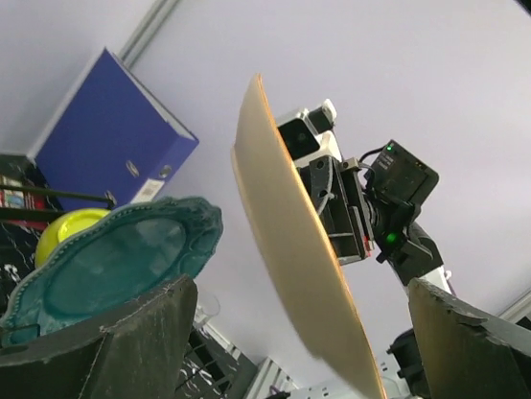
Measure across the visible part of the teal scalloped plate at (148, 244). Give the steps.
Actual span ≈ 18.0 cm
Opposite edges: (9, 300), (220, 217)
Apparent span = √((220 − 9)² + (300 − 217)²) = 227 px
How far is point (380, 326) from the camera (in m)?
0.867
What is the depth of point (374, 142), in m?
0.810
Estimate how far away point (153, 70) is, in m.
0.857
